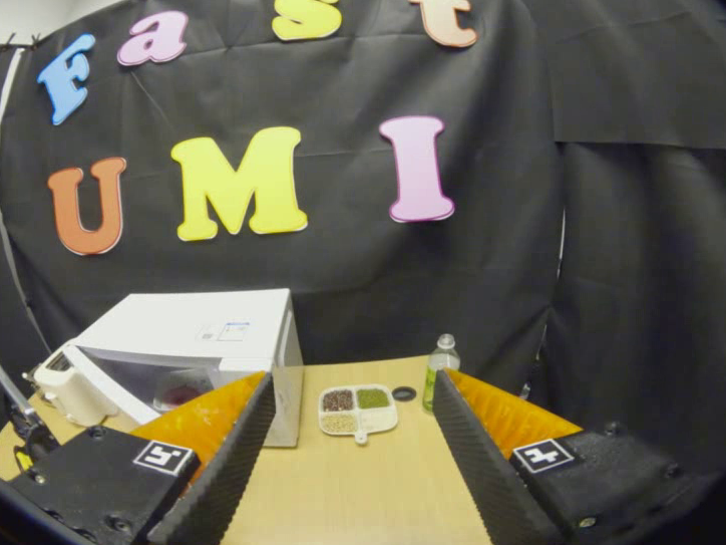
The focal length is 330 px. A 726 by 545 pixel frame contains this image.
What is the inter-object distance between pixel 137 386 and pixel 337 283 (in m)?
0.60

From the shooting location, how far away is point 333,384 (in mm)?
724

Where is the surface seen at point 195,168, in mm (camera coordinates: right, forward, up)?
(-441, 718, 307)

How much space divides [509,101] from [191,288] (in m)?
1.10

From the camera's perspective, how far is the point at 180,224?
2.482ft

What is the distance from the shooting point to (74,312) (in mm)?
774

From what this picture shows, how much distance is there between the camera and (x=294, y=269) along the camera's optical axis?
84.8 centimetres

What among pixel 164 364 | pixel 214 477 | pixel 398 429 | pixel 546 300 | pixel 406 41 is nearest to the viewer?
pixel 214 477

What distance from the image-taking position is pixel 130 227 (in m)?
0.73

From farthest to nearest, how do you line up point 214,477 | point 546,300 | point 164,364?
point 546,300 > point 164,364 > point 214,477

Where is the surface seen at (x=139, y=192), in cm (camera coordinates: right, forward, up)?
(-61.6, 70.4, 24.3)

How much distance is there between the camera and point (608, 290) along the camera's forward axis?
25.59 inches

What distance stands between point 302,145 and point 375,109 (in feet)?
0.73

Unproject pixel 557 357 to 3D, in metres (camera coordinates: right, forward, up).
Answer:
(0.641, 0.886, -0.328)

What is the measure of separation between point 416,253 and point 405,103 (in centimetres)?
46.5

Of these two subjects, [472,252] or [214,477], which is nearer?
[214,477]

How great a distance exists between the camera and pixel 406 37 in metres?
0.66

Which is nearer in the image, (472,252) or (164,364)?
(164,364)

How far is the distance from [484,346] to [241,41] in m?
1.29

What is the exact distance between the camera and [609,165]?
57.3 cm

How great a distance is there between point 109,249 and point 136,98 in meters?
0.51

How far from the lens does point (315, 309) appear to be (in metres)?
0.89

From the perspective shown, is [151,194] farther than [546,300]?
No
